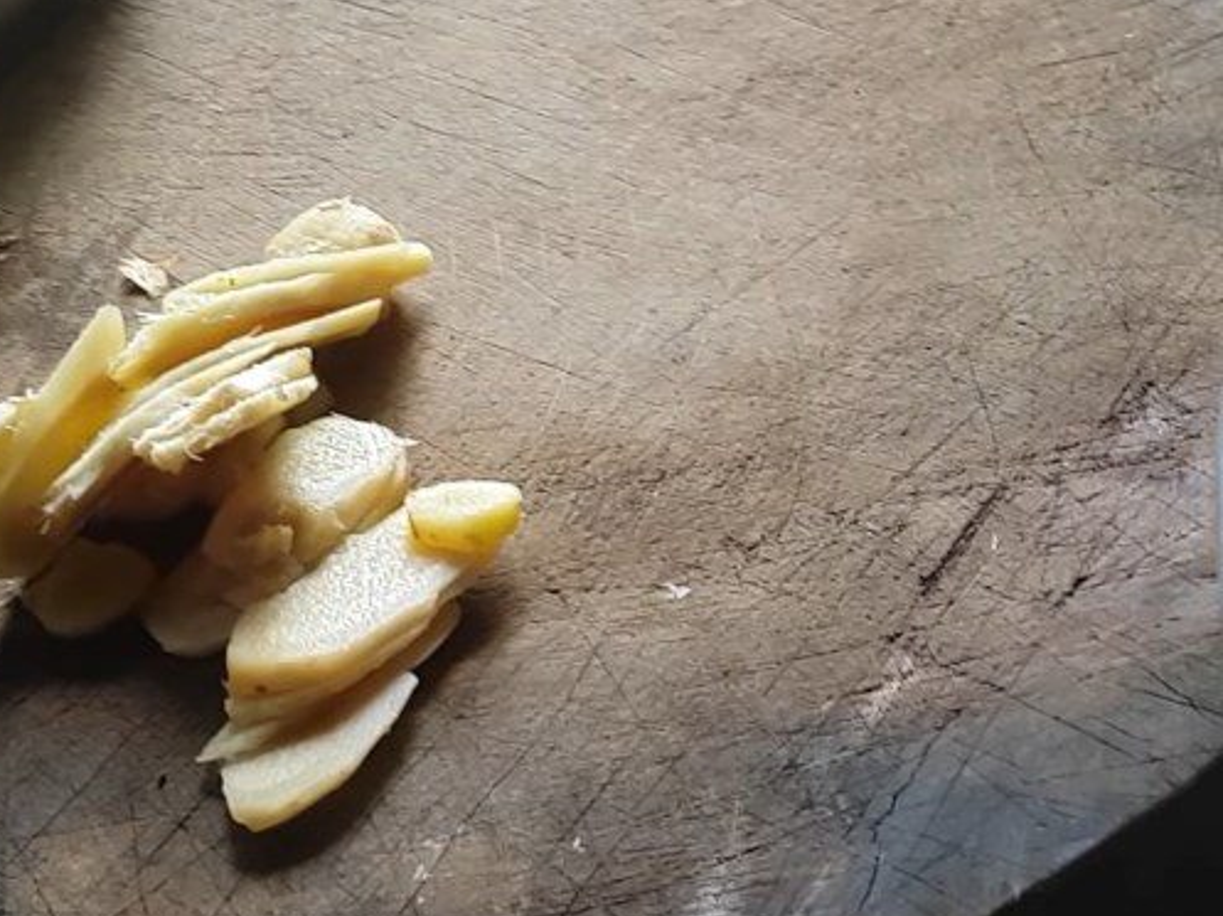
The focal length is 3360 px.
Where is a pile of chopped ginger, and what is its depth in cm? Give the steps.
Position in the image: (264, 486)
Edge pixels: (52, 373), (426, 653)
Apparent size = √((426 − 52)² + (653 − 373)²) = 467 px
True size ≈ 7.4 cm
Distance = focal length × true size ÷ apparent size = 3360 × 7.4 ÷ 467 = 53.2 cm
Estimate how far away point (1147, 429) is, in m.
0.529
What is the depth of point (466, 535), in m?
0.521
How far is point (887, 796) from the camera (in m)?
0.494
